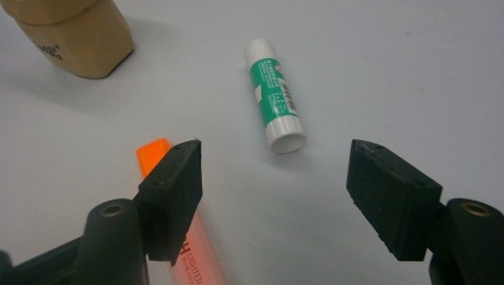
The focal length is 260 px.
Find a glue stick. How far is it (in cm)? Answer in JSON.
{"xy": [273, 96], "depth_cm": 17.6}
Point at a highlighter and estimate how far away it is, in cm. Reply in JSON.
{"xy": [191, 263], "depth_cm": 13.4}
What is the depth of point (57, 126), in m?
0.212
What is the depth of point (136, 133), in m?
0.201
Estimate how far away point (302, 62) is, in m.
0.226
